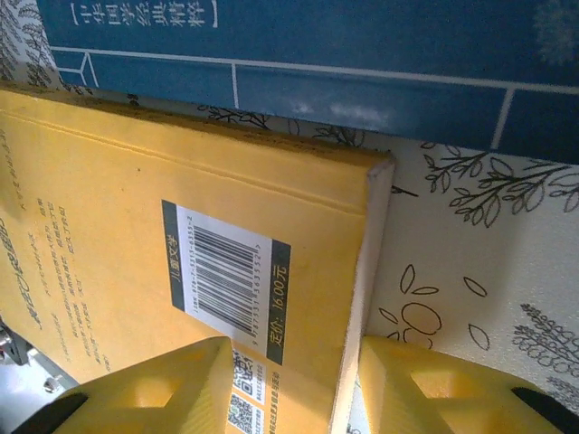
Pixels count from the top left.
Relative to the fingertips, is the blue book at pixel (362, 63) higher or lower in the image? higher
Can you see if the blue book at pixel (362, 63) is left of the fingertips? no
